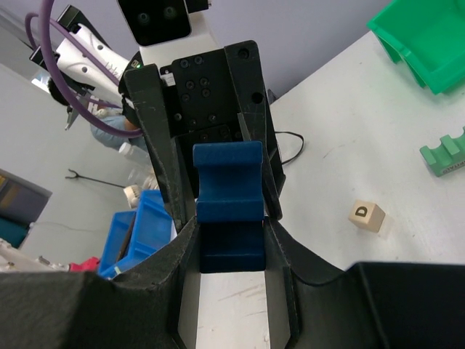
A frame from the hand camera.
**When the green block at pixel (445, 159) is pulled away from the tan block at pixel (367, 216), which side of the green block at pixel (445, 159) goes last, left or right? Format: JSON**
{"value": "left"}

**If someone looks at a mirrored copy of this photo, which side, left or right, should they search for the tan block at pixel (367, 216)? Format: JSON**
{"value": "left"}

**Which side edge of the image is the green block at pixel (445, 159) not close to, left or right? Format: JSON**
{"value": "left"}

